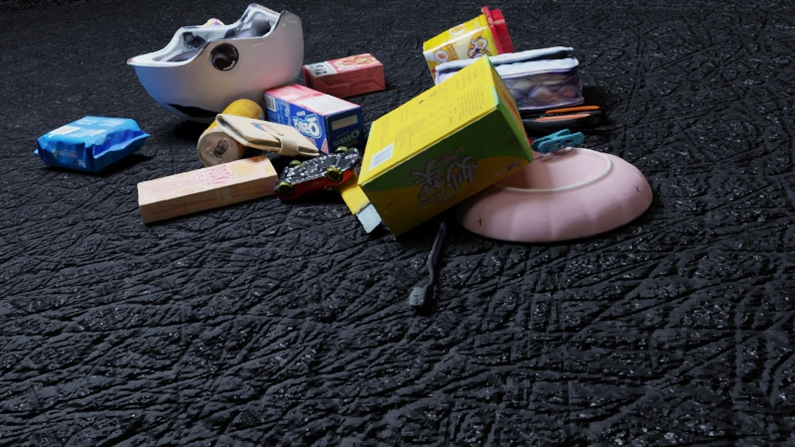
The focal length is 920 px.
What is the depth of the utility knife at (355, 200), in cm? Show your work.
Edge pixels: (345, 180), (374, 230)
True span parallel to the image plane ≈ 6.2 cm
Span in pixels = √((374 - 345)² + (230 - 180)²) = 58 px
Depth = focal length × true span / span in pixels = 920 × 6.2 / 58 = 98.3 cm
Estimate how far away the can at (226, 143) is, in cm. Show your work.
Edge pixels: (260, 105), (204, 166)
True span parallel to the image plane ≈ 10.9 cm
Span in pixels = √((260 - 204)² + (166 - 105)²) = 83 px
Depth = focal length × true span / span in pixels = 920 × 10.9 / 83 = 120.8 cm
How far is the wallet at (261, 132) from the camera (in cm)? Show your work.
Edge pixels: (215, 122), (315, 146)
True span parallel to the image plane ≈ 12.8 cm
Span in pixels = √((315 - 215)² + (146 - 122)²) = 103 px
Depth = focal length × true span / span in pixels = 920 × 12.8 / 103 = 114.3 cm
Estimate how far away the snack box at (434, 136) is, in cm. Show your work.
Edge pixels: (365, 195), (515, 104)
True span parallel to the image plane ≈ 18.1 cm
Span in pixels = √((515 - 365)² + (195 - 104)²) = 175 px
Depth = focal length × true span / span in pixels = 920 × 18.1 / 175 = 95.2 cm
